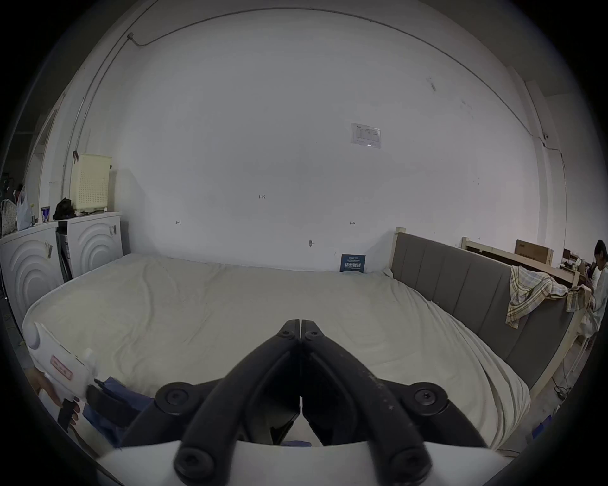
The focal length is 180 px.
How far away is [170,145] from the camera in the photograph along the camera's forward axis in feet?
3.24

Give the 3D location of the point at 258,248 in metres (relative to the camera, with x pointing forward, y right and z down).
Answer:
(1.170, -0.302, 0.031)

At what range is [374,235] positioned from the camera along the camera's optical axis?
1198 mm

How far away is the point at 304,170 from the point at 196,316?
3.284 feet

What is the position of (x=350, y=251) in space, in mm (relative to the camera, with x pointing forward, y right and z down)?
(1209, 317, 52)

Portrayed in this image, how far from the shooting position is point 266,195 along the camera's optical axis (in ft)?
3.65

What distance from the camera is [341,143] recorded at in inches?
42.19

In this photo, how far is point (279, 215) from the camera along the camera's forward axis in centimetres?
114.0

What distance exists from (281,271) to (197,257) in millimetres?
640

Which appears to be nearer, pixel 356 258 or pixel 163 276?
pixel 163 276

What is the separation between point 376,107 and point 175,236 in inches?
70.36

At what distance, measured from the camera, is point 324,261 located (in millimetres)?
1211

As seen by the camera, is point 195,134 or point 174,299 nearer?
point 174,299

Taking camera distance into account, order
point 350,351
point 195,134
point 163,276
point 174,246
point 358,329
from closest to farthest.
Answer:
point 350,351 → point 358,329 → point 163,276 → point 195,134 → point 174,246

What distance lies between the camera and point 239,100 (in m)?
0.96

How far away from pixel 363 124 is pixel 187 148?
127.4 cm

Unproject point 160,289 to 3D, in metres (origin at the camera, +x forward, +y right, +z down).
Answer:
(0.628, -0.653, 0.211)

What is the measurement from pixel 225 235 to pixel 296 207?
511mm

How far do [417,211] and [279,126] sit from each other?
3.850 feet

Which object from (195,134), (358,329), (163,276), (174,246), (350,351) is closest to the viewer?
(350,351)

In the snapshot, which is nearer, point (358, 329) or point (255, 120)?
point (358, 329)

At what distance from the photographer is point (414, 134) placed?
106.8 cm

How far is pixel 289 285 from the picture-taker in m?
0.90
